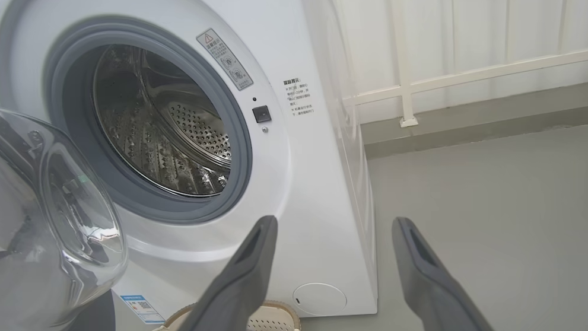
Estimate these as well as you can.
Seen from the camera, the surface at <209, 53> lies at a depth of 37 cm.
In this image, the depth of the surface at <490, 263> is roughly 57 cm.
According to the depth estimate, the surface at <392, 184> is 93 cm from the camera.
